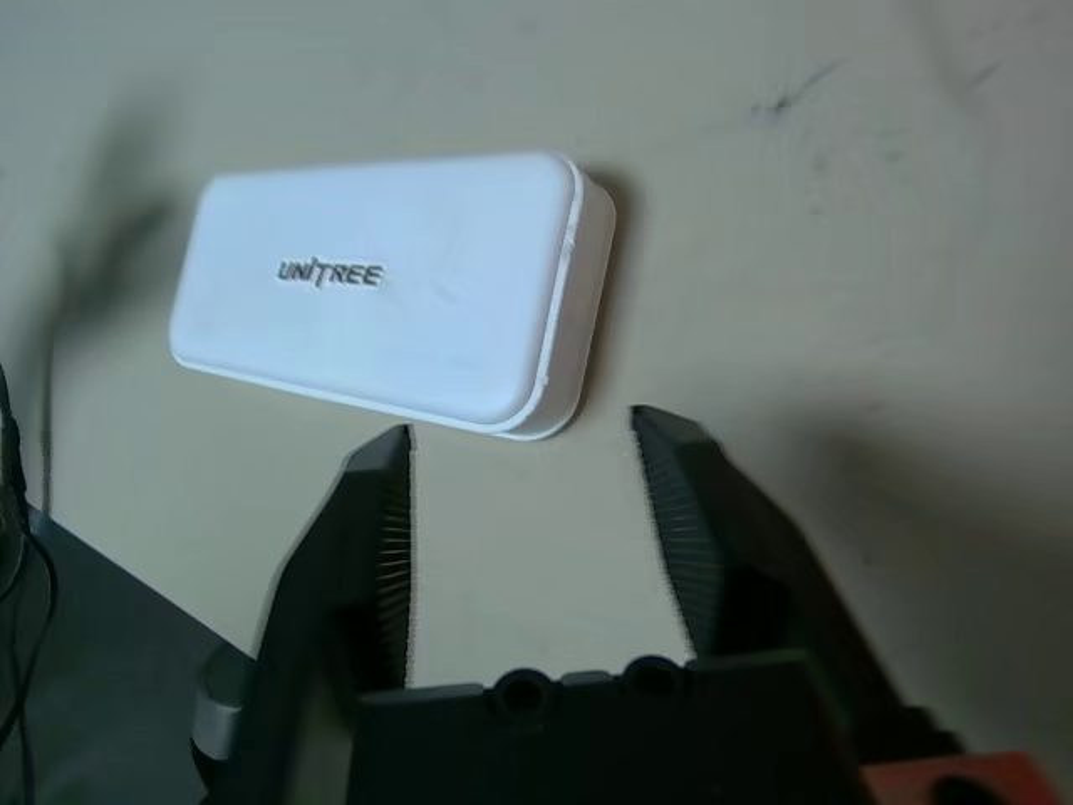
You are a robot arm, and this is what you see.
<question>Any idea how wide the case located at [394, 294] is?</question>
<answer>Approximately 9.8 centimetres</answer>
